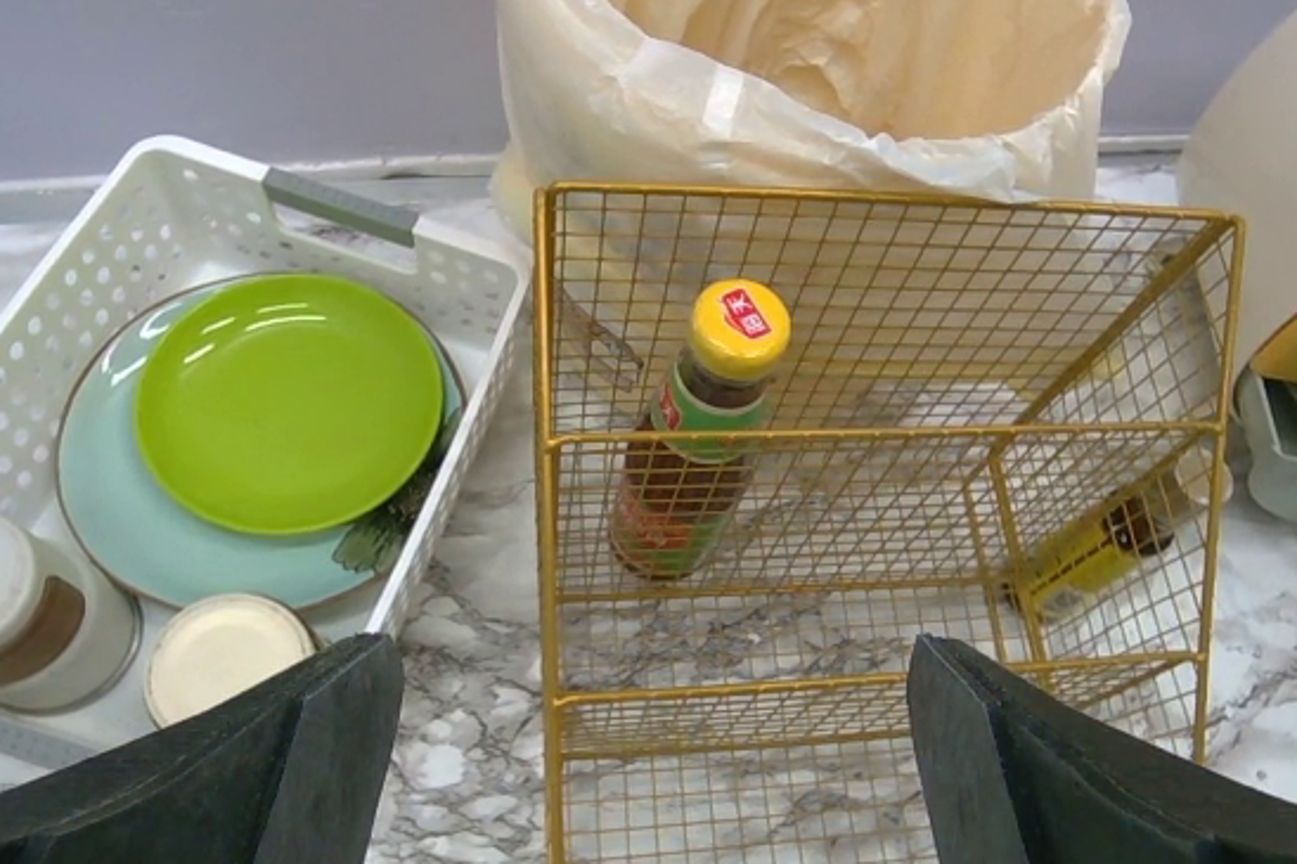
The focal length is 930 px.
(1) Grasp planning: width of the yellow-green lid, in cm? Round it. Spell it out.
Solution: Three centimetres.
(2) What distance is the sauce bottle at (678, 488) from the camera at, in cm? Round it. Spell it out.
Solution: Thirty-four centimetres.
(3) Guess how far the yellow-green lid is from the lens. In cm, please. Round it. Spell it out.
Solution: Thirty centimetres.
